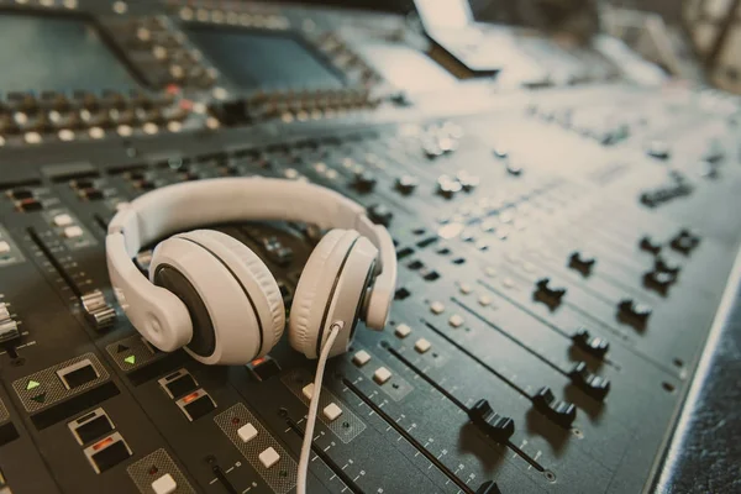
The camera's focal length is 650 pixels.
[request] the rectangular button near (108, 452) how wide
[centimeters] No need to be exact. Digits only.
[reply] 2
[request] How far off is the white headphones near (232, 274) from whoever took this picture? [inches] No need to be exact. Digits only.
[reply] 13
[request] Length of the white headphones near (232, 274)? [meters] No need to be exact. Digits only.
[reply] 0.15
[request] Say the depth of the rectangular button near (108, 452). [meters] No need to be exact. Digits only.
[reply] 0.30
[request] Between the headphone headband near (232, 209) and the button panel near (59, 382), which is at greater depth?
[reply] headphone headband
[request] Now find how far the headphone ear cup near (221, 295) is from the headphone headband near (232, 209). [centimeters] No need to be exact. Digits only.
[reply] 14
